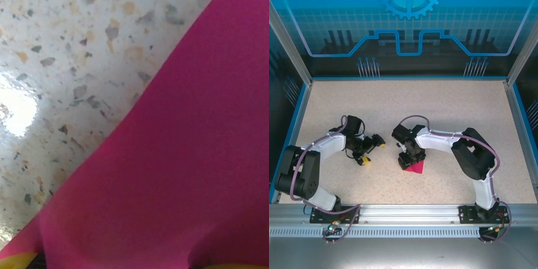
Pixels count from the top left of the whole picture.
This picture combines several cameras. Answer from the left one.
planar end effector move to the paper seen at (253, 112) (m) = right 0.026, up 0.049
